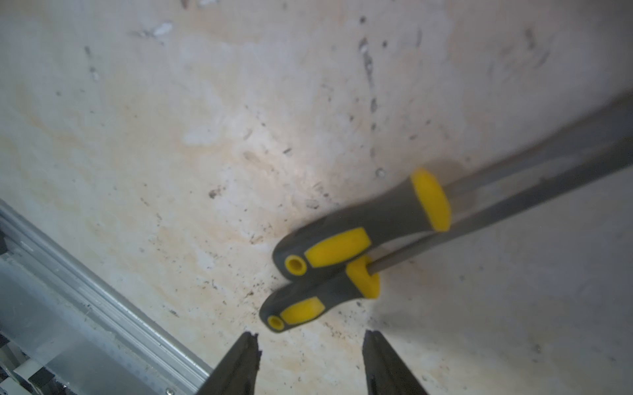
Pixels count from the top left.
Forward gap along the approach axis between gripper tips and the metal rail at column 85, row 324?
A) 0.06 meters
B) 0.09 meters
B
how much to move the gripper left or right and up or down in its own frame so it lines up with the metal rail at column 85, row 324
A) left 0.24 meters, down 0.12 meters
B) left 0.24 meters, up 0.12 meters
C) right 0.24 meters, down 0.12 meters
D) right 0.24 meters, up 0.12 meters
A
